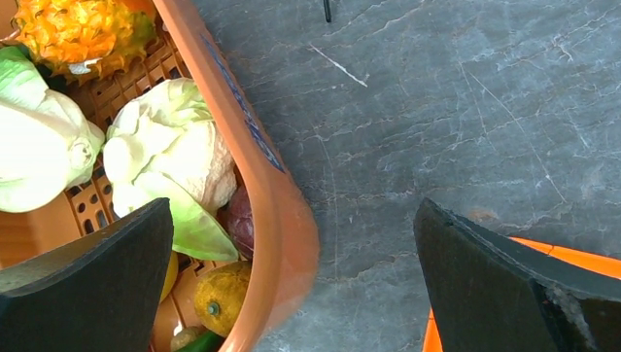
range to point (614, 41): 30.3 cm.
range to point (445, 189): 31.6 cm.
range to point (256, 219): 17.0 cm.
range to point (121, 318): 10.6 cm.
